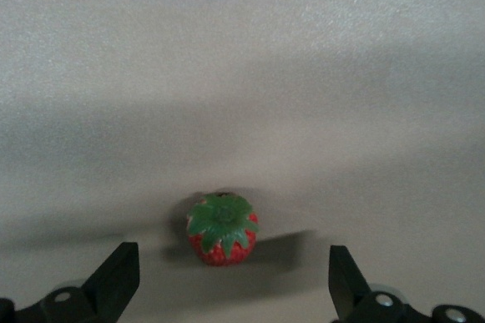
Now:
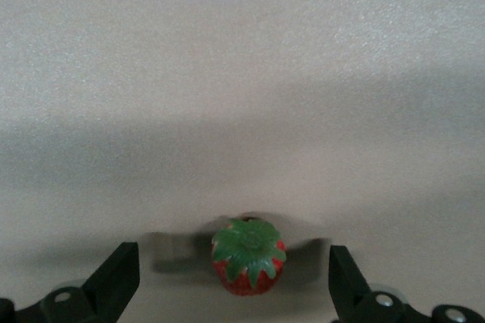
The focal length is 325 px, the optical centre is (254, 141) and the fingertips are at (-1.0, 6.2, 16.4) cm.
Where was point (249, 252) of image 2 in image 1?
[222, 225]
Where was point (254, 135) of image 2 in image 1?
[225, 113]
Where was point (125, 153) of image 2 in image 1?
[97, 134]
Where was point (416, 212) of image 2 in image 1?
[380, 183]
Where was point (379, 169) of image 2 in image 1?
[345, 144]
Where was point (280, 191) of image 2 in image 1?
[252, 167]
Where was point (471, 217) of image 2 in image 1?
[429, 186]
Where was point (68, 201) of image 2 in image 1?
[40, 183]
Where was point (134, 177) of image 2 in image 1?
[107, 157]
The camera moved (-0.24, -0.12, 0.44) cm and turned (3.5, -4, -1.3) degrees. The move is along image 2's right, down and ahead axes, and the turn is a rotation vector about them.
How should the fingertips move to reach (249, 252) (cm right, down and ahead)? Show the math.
Same point in image 1: (222, 225)
Lens distortion: small
With the camera's turn undone = (222, 225) rotated by (-3.5, 4, 1.3) degrees = (242, 246)
Parallax in x = 242 − 249 = -7 px, too small to triangulate
Depth ≈ 13.3 cm
Right of the camera = (x − centre x) × depth ÷ focal length = (249 − 254) × 13.3 ÷ 325 = -0.2 cm
Down from the camera = (y − centre y) × depth ÷ focal length = (252 − 141) × 13.3 ÷ 325 = 4.5 cm
From the fingertips = (right, down, depth) − fingertips = (-0.2, 4.5, 13.3) − (-1.0, 6.2, 16.4) = (0.8, -1.7, -3.1) cm
Between the fingers? no
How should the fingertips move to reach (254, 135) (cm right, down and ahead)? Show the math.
Same point in image 1: (225, 113)
Lens distortion: small
With the camera's turn undone = (225, 113) rotated by (-3.5, 4, 1.3) degrees = (248, 133)
Parallax in x = 248 − 254 = -6 px, too small to triangulate
Depth ≈ 14.5 cm
Right of the camera = (x − centre x) × depth ÷ focal length = (254 − 254) × 14.5 ÷ 325 = 0.0 cm
Down from the camera = (y − centre y) × depth ÷ focal length = (135 − 141) × 14.5 ÷ 325 = -0.3 cm
From the fingertips = (right, down, depth) − fingertips = (0.0, -0.3, 14.5) − (-1.0, 6.2, 16.4) = (1.0, -6.5, -1.9) cm
Between the fingers? no
